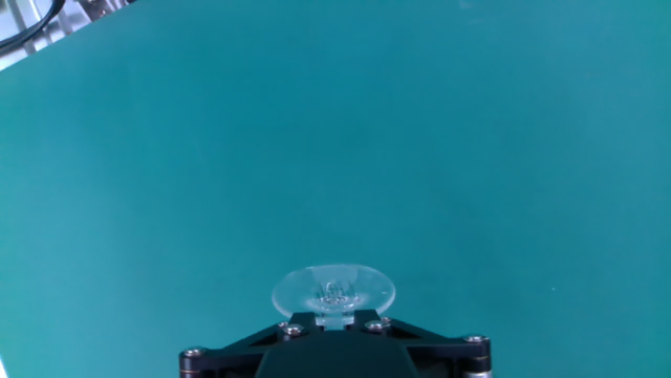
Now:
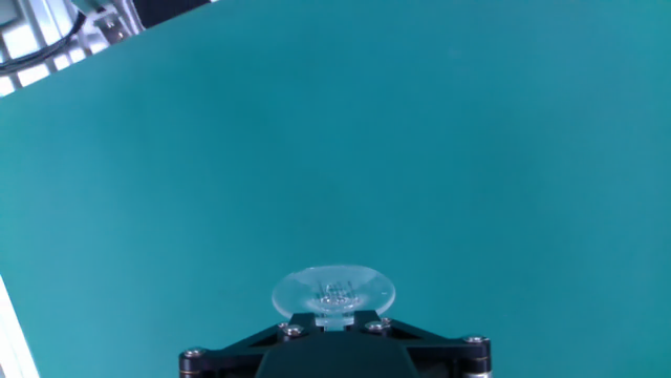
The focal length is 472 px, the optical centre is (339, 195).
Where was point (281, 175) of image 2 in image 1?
[280, 147]
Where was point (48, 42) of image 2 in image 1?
[27, 25]
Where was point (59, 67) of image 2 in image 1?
[37, 50]
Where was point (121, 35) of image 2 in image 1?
[104, 12]
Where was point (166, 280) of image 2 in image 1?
[156, 271]
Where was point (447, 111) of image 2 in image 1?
[459, 65]
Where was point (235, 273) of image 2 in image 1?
[233, 258]
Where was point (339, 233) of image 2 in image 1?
[348, 206]
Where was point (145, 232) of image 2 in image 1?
[132, 218]
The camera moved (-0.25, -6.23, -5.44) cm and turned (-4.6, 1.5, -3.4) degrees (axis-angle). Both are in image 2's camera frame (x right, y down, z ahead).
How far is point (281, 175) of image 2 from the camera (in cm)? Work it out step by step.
In image 1: (280, 147)
Lens distortion: small
Without the rotation = (280, 147) rotated by (4.6, -1.5, 3.4) degrees = (271, 104)
Disparity in y = 104 - 175 = -71 px
Pixels from centre = 104 - 195 = -91 px
Depth = (focal length * move down - pixels from centre * move ahead) / disparity = (472 * (-6.23) - (-91) * (-5.44)) / (-71) = (-2940.56 - 495.04) / (-71) = -3435.6 / (-71) = 48.4 cm
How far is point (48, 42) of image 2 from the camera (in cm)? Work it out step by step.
In image 1: (27, 25)
Lens distortion: small
Without the rotation = (27, 25) rotated by (4.6, -1.5, 3.4) degrees = (10, -43)
Disparity in y = -43 - 42 = -85 px
Pixels from centre = -43 - 195 = -238 px
Depth = (focal length * move down - pixels from centre * move ahead) / disparity = (472 * (-6.23) - (-238) * (-5.44)) / (-85) = (-2940.56 - 1294.72) / (-85) = -4235.28 / (-85) = 49.8 cm
